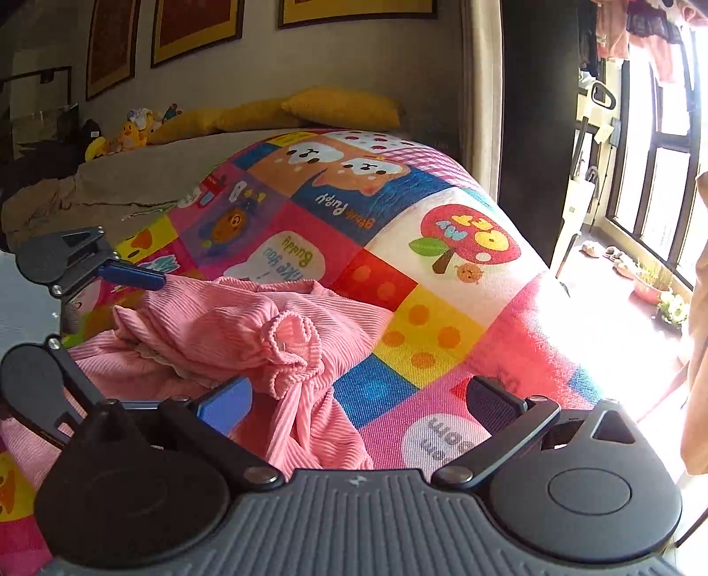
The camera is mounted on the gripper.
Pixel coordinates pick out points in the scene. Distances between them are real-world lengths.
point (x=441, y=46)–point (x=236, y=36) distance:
98 centimeters.
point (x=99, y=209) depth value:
130 centimeters.
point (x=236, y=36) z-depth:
116 centimeters.
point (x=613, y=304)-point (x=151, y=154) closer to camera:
Point (x=151, y=154).
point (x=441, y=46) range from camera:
98 centimeters.
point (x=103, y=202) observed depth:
140 centimeters.
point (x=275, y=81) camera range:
122 centimeters.
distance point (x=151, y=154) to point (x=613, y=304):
278 centimeters.
